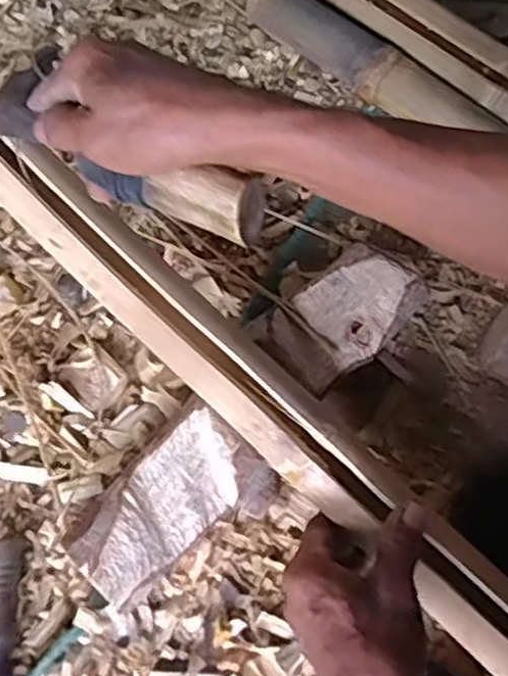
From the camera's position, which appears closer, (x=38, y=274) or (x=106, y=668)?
(x=106, y=668)

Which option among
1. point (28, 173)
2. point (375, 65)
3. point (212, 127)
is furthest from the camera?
point (375, 65)

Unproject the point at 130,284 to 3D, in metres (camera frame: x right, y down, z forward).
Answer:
(-0.088, -0.040, 0.486)

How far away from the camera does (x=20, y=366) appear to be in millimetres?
571

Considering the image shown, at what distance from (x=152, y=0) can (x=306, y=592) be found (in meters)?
0.558

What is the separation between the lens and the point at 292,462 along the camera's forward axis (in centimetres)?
48.8

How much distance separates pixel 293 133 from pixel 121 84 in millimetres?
92

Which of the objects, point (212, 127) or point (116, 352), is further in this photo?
point (116, 352)

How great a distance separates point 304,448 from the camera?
1.598 ft

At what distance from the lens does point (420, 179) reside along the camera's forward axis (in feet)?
1.080

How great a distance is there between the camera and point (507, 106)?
582mm

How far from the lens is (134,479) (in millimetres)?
508

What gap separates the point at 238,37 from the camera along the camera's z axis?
657 millimetres

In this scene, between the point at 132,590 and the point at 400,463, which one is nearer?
the point at 132,590

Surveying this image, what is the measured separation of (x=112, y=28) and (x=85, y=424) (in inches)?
15.24

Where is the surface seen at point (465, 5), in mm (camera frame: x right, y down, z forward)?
(220, -344, 667)

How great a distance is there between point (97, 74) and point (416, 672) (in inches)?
14.43

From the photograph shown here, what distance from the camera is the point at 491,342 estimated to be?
591 mm

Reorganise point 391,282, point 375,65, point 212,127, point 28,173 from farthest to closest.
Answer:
point 375,65 > point 391,282 > point 28,173 > point 212,127

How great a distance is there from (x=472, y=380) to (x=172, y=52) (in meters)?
0.415

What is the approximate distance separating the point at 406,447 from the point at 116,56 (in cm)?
37.9

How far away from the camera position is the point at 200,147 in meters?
0.334

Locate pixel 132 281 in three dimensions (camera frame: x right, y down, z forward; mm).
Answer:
(-87, -42, 486)
